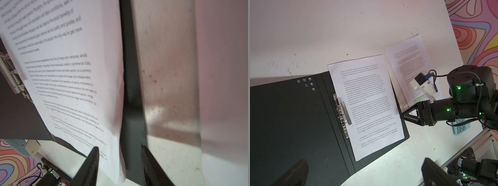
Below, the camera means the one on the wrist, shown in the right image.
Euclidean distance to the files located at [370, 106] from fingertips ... 31 centimetres.
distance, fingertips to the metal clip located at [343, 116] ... 27 centimetres.
